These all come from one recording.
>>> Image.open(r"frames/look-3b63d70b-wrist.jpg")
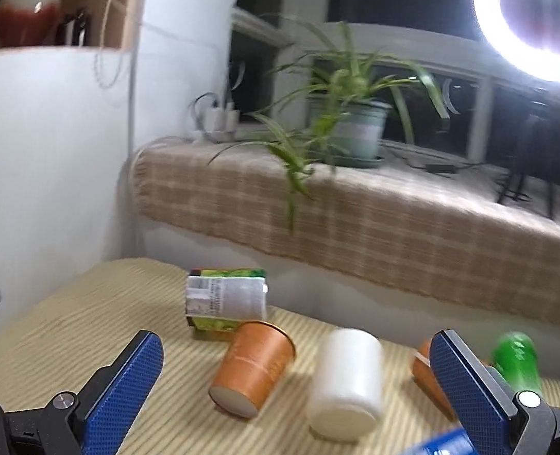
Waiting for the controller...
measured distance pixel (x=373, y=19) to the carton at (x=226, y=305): 1127 millimetres
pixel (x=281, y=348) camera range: 301 millimetres
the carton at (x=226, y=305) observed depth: 357 millimetres
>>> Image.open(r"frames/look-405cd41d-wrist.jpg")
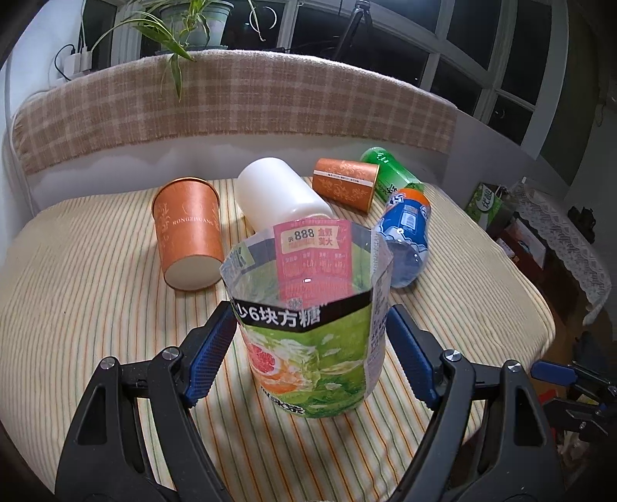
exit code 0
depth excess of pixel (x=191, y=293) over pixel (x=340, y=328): 108 millimetres
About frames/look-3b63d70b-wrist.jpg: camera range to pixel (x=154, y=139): 618 millimetres
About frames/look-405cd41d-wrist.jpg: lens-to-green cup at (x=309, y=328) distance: 77 millimetres
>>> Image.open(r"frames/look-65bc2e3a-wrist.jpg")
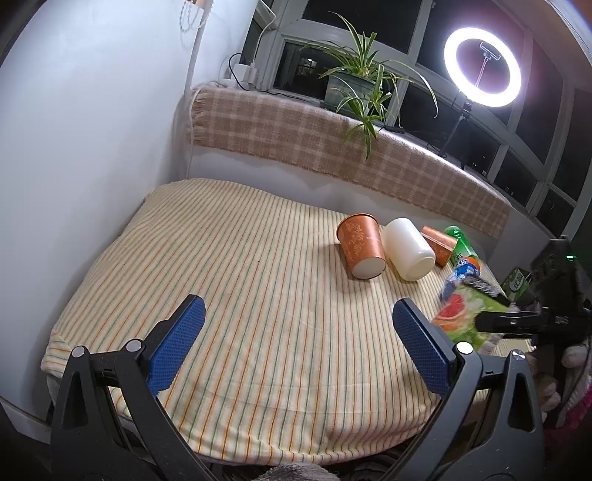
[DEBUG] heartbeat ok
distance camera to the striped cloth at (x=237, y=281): 264 millimetres
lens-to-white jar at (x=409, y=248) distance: 334 millimetres
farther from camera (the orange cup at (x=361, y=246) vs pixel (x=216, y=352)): The orange cup at (x=361, y=246)
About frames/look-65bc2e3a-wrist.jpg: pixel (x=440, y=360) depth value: 61 millimetres
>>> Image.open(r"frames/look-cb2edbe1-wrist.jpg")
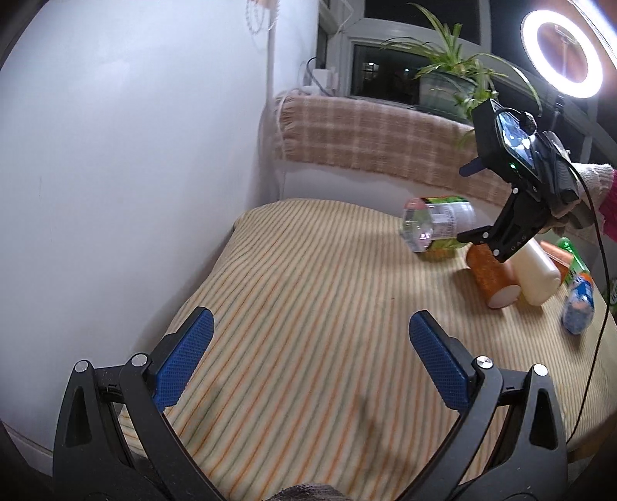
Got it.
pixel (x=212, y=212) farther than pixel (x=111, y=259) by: 163 millimetres
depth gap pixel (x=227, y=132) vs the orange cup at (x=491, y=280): 95 millimetres
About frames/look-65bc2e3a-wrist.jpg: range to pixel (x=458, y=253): 426 millimetres
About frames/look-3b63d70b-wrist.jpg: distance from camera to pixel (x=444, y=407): 273 millimetres
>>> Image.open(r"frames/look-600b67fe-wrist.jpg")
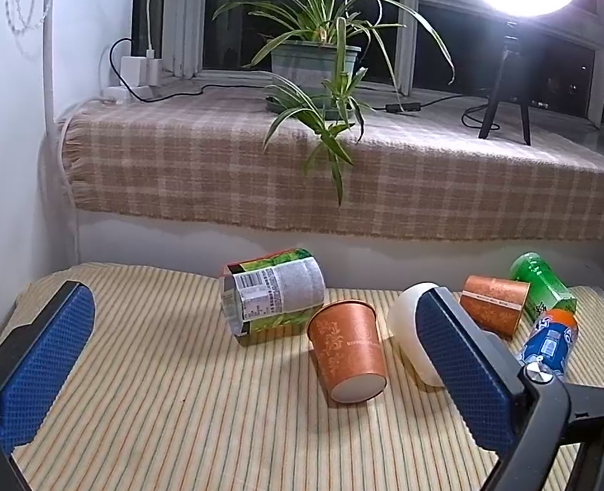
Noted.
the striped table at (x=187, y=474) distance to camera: 260 millimetres
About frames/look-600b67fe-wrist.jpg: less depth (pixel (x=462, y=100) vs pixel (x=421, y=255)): Pixel (x=421, y=255)
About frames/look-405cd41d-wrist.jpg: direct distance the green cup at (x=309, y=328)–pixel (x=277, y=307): 13 millimetres
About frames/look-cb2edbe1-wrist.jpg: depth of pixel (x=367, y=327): 219 millimetres
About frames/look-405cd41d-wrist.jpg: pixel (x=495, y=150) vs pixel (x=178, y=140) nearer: Pixel (x=178, y=140)
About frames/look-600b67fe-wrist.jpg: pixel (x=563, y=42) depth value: 1103 millimetres
